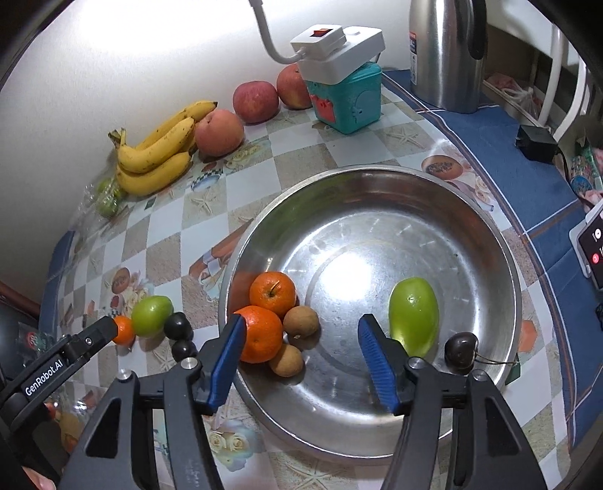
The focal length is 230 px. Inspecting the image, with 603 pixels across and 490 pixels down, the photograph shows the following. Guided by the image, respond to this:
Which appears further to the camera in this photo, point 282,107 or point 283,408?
point 282,107

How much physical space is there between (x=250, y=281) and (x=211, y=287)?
5.5 centimetres

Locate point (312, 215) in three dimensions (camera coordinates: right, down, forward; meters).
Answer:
(0.011, -0.040, 0.208)

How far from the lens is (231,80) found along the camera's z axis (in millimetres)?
306

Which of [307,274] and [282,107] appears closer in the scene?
[307,274]

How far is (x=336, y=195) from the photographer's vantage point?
0.203 metres

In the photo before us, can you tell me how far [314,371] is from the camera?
0.165 metres

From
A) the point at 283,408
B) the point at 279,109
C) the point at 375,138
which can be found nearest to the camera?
the point at 283,408

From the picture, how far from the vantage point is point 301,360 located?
0.158m

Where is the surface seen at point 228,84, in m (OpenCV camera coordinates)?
(-0.128, -0.311, 0.312)

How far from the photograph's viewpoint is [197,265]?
0.232 metres

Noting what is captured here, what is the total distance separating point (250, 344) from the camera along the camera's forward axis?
5.42 inches

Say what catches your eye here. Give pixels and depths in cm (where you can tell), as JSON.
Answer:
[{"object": "steel bowl", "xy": [490, 241], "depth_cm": 13.9}, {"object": "steel kettle", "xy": [445, 53]}, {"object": "dark cherry", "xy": [461, 349], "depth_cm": 12.6}, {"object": "phone", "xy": [592, 241]}, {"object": "white adapter", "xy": [342, 56]}, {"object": "green mango", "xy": [413, 316], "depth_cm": 13.2}]

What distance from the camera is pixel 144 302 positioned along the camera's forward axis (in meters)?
0.194

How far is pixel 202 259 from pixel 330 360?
0.166m

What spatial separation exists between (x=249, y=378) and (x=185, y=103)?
0.447 metres

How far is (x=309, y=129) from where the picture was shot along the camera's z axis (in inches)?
11.07

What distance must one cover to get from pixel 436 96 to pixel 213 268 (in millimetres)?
398
